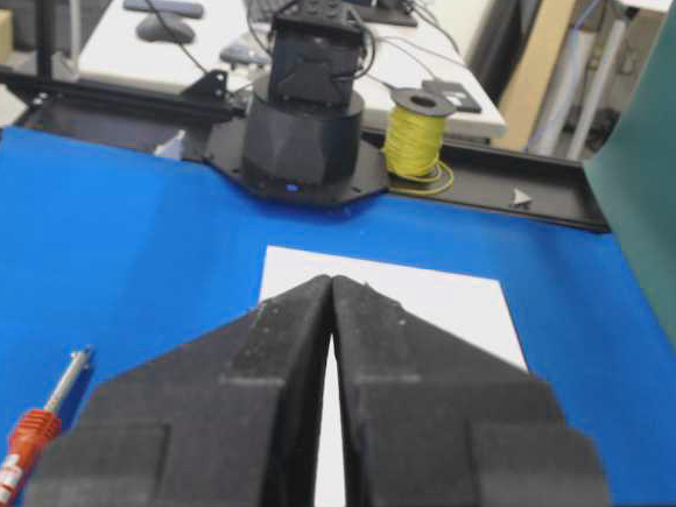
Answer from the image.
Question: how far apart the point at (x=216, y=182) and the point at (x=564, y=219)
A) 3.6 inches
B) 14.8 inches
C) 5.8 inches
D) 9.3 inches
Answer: B) 14.8 inches

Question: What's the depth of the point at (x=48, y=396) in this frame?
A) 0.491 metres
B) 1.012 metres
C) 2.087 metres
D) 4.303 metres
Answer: A) 0.491 metres

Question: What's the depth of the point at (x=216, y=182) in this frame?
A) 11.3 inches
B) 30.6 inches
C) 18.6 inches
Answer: B) 30.6 inches

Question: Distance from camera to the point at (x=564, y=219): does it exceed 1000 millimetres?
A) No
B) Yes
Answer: A) No

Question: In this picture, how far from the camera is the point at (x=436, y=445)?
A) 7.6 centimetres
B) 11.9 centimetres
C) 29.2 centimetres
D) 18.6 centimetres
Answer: A) 7.6 centimetres

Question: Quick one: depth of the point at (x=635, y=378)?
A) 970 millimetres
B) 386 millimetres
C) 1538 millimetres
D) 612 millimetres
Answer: D) 612 millimetres

